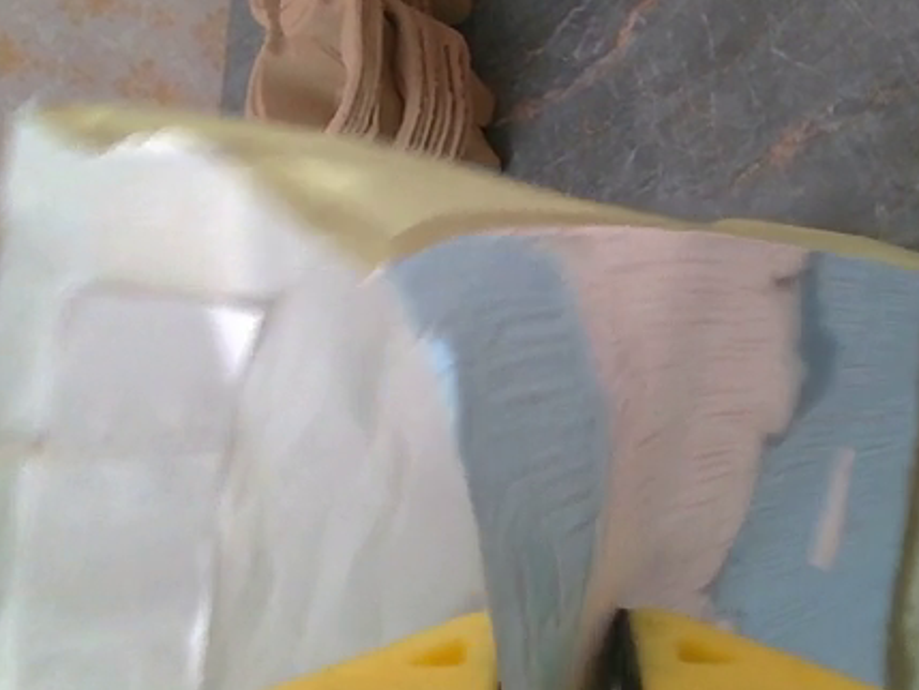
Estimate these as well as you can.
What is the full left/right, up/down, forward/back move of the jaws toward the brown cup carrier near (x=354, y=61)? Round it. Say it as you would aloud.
Ten centimetres left, two centimetres up, thirty-two centimetres forward
